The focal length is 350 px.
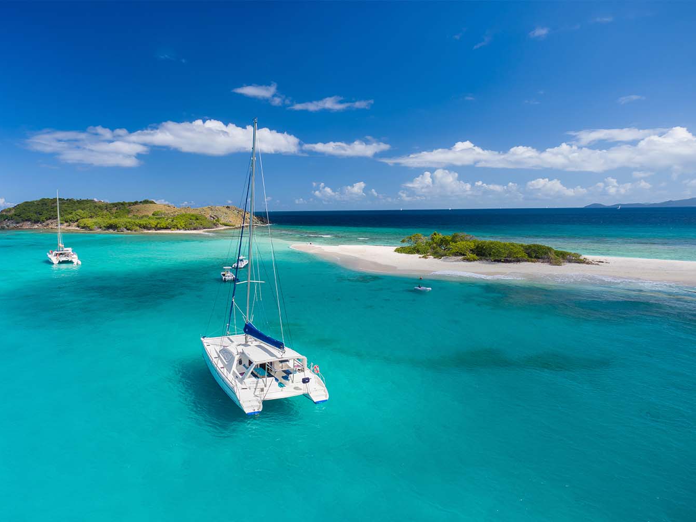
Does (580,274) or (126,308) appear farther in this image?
(580,274)

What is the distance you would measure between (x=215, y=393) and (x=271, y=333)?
9.90 meters

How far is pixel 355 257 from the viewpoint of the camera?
7144 cm

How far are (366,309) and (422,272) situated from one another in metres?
20.8

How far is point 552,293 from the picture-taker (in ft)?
141

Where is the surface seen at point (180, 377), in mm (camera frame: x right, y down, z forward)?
(-10781, 7496, 22473)

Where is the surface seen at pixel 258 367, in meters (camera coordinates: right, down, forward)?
(-4.80, 5.70, 18.69)

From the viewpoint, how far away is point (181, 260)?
2721 inches

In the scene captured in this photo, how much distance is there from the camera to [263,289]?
154 ft

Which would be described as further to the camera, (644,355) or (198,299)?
(198,299)

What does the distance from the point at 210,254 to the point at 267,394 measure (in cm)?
6589

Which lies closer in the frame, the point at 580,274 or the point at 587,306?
the point at 587,306

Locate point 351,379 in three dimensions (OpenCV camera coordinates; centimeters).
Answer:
(18, 767, 2260)

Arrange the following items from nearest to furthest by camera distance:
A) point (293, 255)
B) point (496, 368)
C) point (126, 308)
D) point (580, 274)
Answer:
point (496, 368) → point (126, 308) → point (580, 274) → point (293, 255)

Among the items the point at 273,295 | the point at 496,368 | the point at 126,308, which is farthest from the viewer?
the point at 273,295

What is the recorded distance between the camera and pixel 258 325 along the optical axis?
108 ft

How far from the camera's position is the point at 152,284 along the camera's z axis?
47184 mm

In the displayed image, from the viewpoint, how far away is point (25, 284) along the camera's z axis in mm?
46806

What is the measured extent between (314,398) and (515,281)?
4108 cm

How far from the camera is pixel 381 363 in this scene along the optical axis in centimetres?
2502

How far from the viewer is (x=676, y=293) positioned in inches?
1674

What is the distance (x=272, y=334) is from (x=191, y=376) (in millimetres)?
8407

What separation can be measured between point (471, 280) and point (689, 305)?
75.4 feet
